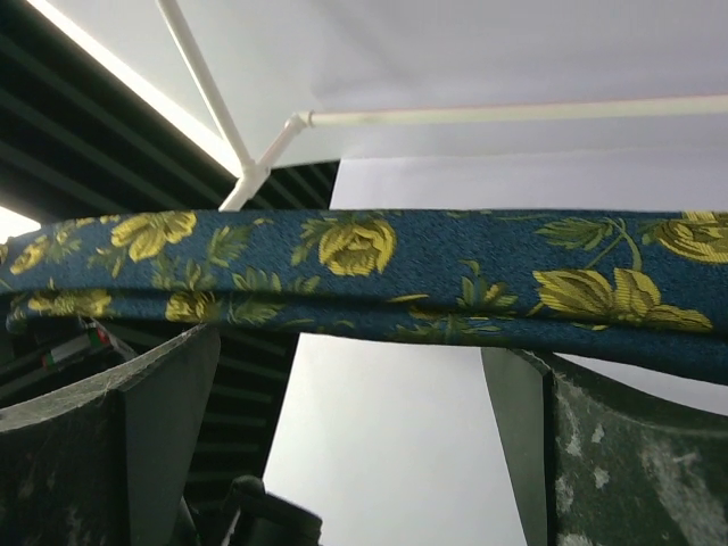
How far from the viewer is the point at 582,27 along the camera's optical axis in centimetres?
61.2

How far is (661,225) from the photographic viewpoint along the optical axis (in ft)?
0.350

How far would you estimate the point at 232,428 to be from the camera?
7.123ft

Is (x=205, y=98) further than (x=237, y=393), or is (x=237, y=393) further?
(x=237, y=393)

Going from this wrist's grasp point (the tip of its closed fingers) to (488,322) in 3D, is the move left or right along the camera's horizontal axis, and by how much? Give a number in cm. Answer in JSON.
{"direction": "right", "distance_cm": 3.6}

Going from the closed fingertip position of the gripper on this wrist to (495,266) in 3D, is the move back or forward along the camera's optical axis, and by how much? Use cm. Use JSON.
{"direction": "back", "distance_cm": 3.7}

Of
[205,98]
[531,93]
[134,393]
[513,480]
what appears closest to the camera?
[134,393]

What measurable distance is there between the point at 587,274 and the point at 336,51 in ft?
2.394

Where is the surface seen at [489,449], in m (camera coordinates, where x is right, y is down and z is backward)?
(0.209, 0.298, -0.761)

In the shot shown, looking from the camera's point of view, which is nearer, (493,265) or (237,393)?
(493,265)

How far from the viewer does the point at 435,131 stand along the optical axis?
2.866 ft

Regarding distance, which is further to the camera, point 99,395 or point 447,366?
point 447,366

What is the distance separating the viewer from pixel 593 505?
7.7cm

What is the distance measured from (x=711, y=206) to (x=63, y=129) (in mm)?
1752

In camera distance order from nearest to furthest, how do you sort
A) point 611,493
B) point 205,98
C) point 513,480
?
point 611,493 < point 513,480 < point 205,98

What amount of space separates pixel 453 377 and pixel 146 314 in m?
0.730

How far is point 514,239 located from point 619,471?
6.0 cm

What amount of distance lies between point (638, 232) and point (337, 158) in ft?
3.217

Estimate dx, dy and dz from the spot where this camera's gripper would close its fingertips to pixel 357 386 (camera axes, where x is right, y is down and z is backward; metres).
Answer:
(-0.014, 0.200, -0.741)

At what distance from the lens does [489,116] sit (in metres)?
0.718

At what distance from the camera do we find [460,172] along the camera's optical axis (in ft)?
3.113

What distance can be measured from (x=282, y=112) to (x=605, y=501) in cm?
94.4

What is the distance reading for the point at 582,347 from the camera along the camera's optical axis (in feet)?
0.343

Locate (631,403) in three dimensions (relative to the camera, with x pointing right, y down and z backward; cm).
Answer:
(4.7, 2.3, -7.9)

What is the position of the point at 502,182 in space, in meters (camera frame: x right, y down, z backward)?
(0.274, -0.191, -0.906)

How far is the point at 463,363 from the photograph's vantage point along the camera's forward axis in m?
0.820

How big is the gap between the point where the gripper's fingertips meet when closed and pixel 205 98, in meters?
0.621
